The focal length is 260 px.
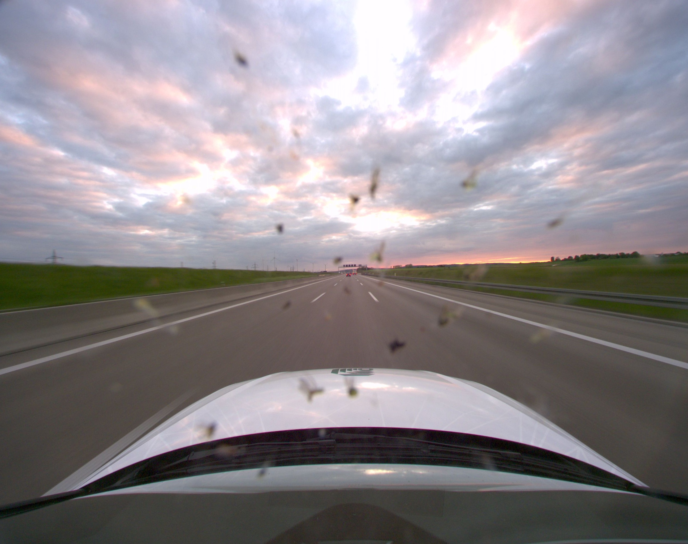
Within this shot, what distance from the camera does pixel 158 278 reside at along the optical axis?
40.9 metres

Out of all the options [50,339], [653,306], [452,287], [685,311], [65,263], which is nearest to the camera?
[50,339]

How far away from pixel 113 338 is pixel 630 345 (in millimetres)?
11363

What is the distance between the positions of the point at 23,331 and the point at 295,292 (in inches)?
609

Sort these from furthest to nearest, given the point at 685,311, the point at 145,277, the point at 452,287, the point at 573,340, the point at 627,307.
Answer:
the point at 145,277 > the point at 452,287 > the point at 627,307 > the point at 685,311 > the point at 573,340

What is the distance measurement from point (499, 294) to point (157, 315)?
659 inches

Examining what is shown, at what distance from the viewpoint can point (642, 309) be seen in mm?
8279

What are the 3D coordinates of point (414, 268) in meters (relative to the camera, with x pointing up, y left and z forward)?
(0.43, -13.47, 52.59)

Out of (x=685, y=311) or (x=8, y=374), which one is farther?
(x=685, y=311)

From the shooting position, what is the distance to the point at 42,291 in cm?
2416

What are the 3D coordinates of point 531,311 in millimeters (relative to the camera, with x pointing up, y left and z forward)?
(-1464, -6568, 9237)

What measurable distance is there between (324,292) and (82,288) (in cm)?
2806

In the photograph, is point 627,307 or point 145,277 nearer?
point 627,307

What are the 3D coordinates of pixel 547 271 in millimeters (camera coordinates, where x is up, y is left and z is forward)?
(-71, -12267, 15879)

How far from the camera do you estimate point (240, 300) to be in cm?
1494

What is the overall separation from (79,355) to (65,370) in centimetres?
100

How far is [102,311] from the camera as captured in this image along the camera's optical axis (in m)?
7.29

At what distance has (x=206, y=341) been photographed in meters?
5.92

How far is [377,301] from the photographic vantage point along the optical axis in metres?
13.4

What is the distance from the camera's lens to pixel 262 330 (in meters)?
6.84

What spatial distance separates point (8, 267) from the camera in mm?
24701

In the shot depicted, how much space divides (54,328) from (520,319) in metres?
12.2

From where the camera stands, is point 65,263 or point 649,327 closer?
point 649,327
